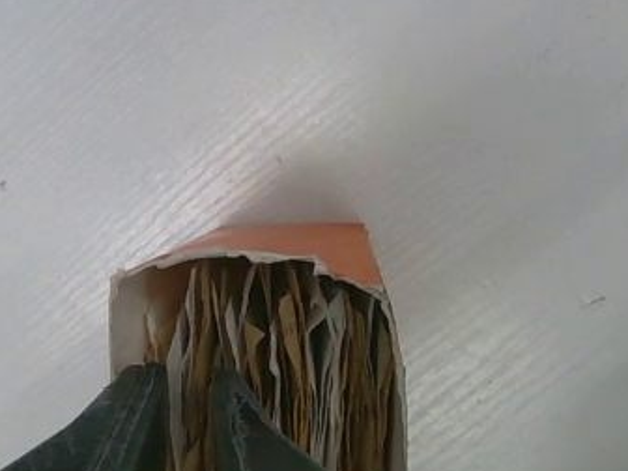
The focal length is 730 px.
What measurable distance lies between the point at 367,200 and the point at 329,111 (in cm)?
3.4

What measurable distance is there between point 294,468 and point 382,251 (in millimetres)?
185

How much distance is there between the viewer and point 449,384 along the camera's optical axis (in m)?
0.275

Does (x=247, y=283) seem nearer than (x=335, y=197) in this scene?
Yes

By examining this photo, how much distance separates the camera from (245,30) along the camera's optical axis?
0.263 metres

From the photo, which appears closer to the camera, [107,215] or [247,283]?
[247,283]

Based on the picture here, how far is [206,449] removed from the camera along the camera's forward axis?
154 mm

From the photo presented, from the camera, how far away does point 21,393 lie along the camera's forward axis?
27.1cm

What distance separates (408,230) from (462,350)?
4.8 cm

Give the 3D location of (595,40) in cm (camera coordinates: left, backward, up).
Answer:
(-9.3, -26.6, 6.5)

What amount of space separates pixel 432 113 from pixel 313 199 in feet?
0.166

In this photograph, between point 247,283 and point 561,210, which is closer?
point 247,283

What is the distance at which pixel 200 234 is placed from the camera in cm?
26.7

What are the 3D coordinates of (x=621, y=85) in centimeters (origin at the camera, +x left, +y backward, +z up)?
(-10.2, -26.8, 5.0)

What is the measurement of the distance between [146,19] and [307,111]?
6.6cm

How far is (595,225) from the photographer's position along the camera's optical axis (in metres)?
0.271

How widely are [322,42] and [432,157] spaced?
0.056 m

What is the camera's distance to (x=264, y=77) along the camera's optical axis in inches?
10.40

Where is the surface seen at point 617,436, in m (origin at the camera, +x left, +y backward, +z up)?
(-0.110, -0.277, -0.074)

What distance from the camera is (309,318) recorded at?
15.2 centimetres

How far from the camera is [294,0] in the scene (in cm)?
26.3
